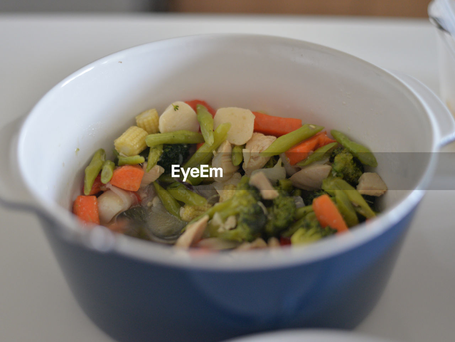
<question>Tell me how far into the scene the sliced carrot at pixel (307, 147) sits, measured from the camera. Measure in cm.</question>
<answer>The depth is 37.2 cm.</answer>
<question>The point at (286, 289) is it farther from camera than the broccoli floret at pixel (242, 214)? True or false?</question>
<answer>false</answer>
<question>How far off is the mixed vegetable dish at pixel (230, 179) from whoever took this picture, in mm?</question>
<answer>378 mm from the camera.</answer>
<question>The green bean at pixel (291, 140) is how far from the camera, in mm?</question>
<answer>372 mm.</answer>
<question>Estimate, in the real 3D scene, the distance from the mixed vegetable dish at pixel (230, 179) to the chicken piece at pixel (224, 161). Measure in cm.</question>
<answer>It's about 1.1 cm.</answer>
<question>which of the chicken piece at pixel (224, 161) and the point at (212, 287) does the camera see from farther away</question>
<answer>Looks like the chicken piece at pixel (224, 161).</answer>
